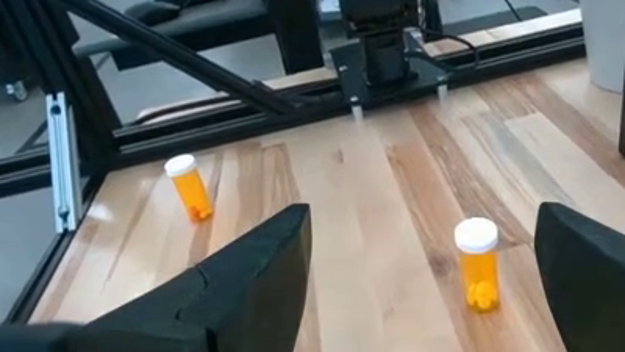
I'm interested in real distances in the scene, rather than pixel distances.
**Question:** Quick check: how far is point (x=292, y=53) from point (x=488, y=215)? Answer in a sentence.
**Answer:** I'd say 693 mm.

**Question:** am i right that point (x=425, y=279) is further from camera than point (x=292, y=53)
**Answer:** no

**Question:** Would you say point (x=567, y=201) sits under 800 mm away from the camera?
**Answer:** yes

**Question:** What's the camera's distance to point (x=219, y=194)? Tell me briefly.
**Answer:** About 539 mm.

